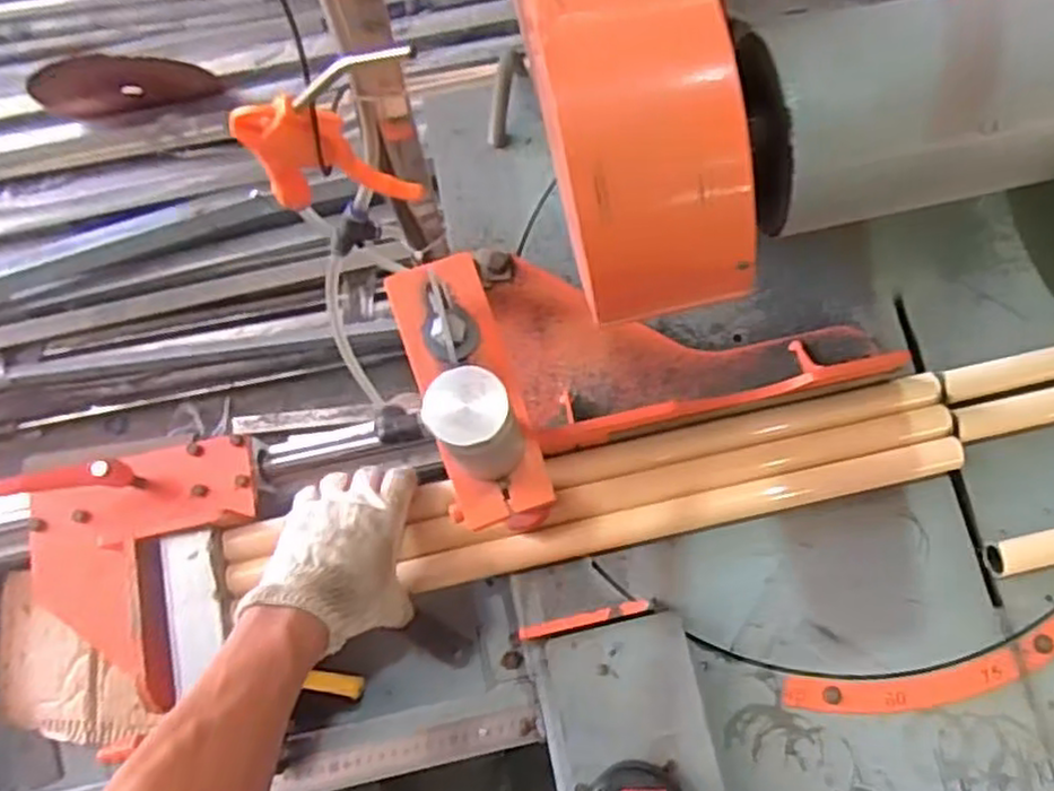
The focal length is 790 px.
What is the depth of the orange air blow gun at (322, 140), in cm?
43.2
